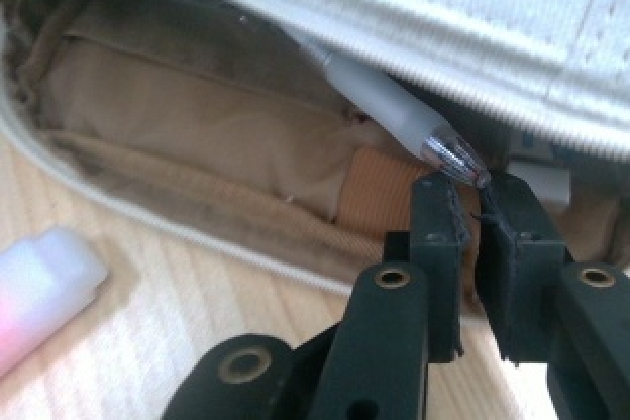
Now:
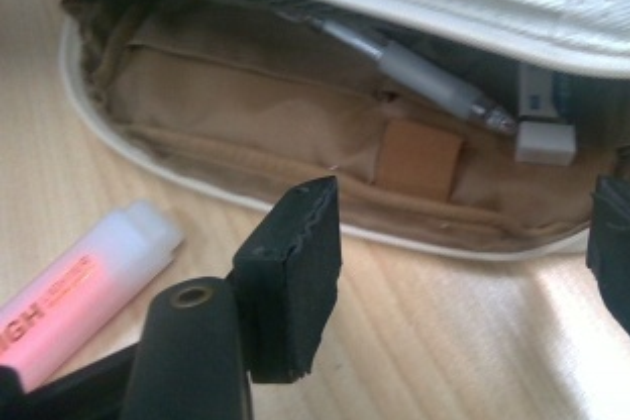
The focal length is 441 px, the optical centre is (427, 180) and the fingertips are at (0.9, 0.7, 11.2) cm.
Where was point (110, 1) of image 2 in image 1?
out of view
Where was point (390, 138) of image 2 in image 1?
[357, 168]
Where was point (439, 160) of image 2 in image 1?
[409, 200]
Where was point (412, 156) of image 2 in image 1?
[380, 193]
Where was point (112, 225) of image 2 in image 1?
[19, 257]
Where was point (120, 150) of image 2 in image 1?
[39, 162]
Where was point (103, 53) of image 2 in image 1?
[34, 43]
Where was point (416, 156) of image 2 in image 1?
[385, 194]
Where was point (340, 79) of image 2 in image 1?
[306, 94]
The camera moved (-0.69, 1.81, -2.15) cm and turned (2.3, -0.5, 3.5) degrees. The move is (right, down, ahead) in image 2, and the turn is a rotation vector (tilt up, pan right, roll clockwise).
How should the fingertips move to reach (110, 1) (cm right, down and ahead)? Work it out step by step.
In image 1: out of view, so can't triangulate
Depth ≈ 17.4 cm
Right of the camera ≈ -12.7 cm
Down from the camera ≈ -7.2 cm
Offset = (right, down, depth) − fingertips = (-12.7, -7.2, 17.4) − (0.9, 0.7, 11.2) = (-13.6, -7.9, 6.2) cm
Between the fingers? no
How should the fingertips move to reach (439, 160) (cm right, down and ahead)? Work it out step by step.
In image 1: (409, 200)
Lens distortion: small
Corrected for the turn = (409, 200) rotated by (-2.3, 0.5, -3.5) degrees = (415, 219)
Shift in y = 219 − 160 = 59 px
Pixels from centre = 219 − 180 = 39 px
Depth = (focal length × move down − pixels from centre × move ahead) ÷ shift = (441 × 1.81 − 39 × (-2.15)) ÷ 59 = (798.21 − (-83.85)) ÷ 59 = 882.06 ÷ 59 = 15.0 cm
Right of the camera = (x − centre x) × depth ÷ focal length = (439 − 427) × 15.0 ÷ 441 = 0.4 cm
Down from the camera = (y − centre y) × depth ÷ focal length = (160 − 180) × 15.0 ÷ 441 = -0.7 cm
Offset = (right, down, depth) − fingertips = (0.4, -0.7, 15.0) − (0.9, 0.7, 11.2) = (-0.5, -1.4, 3.8) cm
Between the fingers? no
